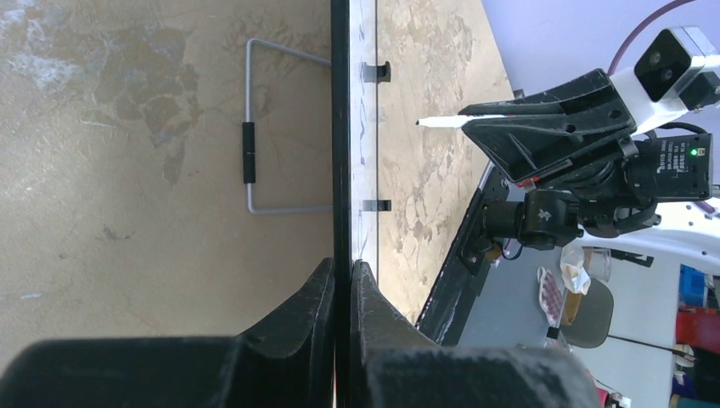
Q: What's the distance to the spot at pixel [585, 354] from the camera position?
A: 230.3cm
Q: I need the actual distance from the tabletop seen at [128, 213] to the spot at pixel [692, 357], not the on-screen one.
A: 294.1cm
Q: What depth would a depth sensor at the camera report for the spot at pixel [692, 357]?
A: 212.8cm
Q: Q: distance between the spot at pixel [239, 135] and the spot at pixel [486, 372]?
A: 31.4cm
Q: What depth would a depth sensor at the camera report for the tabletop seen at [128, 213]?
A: 25.4cm
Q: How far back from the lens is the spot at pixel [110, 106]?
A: 24.5cm
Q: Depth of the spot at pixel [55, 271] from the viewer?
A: 22.6cm
